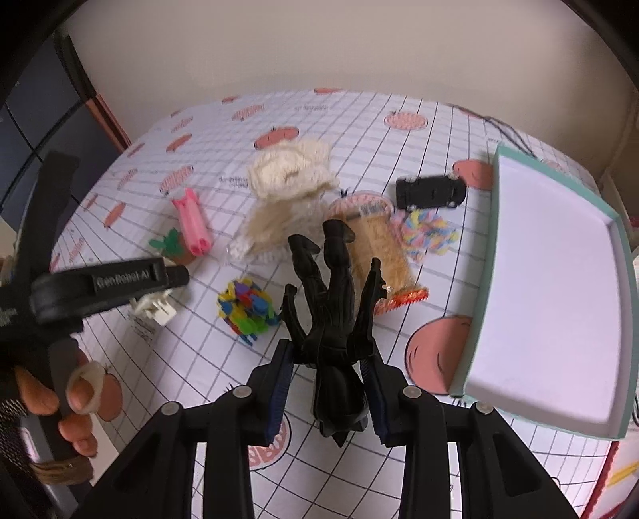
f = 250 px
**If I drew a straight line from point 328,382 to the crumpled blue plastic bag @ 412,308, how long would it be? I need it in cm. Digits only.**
not in view

**How far into the scene is the snack packet, counting from the camera? I need it in cm. Digits only.**
17.9

**Give the pixel coordinates of the pastel scrunchie.**
425,232

**Tell me the distance from the viewpoint to the black toy car. I need it in cm. Digits only.**
20.1

**Is point 212,193 nearer the camera than point 446,159, or is it the reverse?**
point 446,159

**Are the camera and the shallow mint-green tray @ 495,224 separated by more than 7 cm?**
yes

